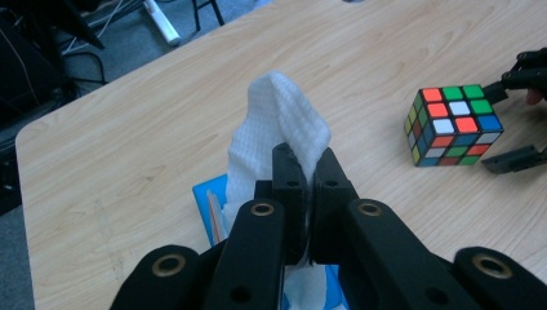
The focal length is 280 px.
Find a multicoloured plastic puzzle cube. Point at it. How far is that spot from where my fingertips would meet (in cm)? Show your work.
Where the fingertips would meet: pixel (297, 174), depth ≈ 11.4 cm
Multicoloured plastic puzzle cube: pixel (453, 125), depth ≈ 24.0 cm
Forward = object depth - fingertip depth = 24.0 - 11.4 = 12.6 cm
Right of the fingertips ≈ 14.6 cm
Down from the fingertips ≈ -3.3 cm
Total distance = sqrt(forward^2 + right^2 + down^2) = sqrt(12.6^2 + 14.6^2 + (-3.3)^2) = 19.6 cm
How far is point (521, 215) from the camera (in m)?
0.25
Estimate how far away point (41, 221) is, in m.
0.31
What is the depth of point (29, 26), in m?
1.38
